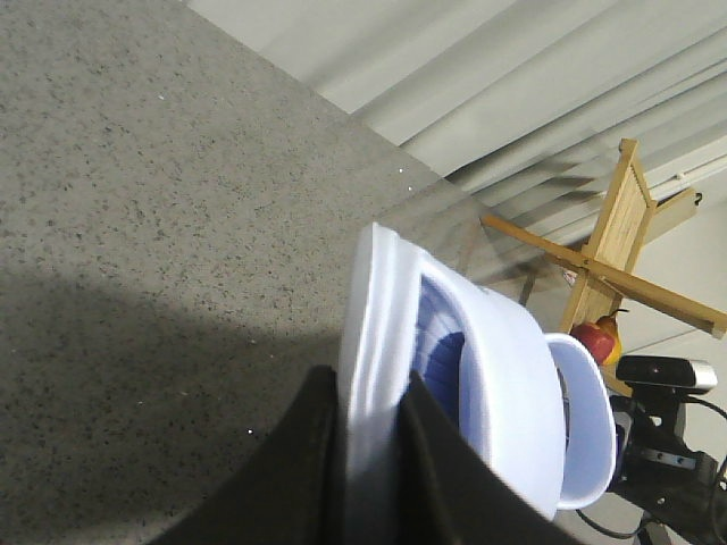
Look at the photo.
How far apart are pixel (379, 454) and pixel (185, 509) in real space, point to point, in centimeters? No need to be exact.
21cm
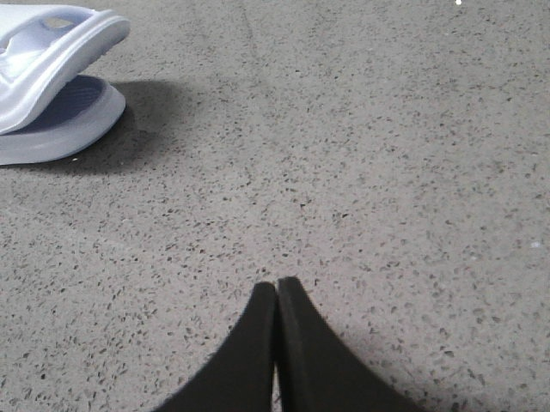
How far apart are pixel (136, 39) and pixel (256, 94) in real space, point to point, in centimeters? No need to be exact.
18cm
